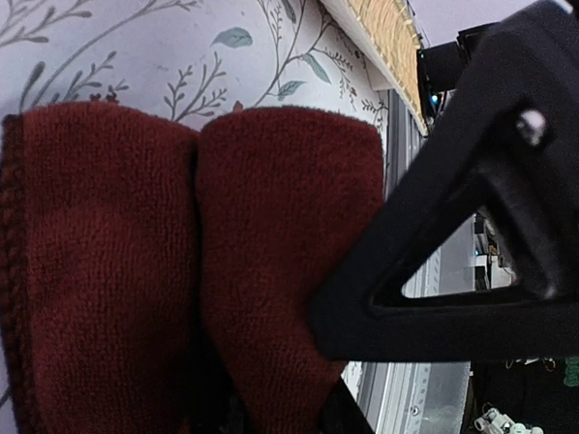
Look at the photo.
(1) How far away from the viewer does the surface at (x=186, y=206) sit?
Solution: ~8.0 cm
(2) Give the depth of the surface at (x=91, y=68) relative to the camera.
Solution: ~7.8 cm
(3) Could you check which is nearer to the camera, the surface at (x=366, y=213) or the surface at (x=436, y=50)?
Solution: the surface at (x=366, y=213)
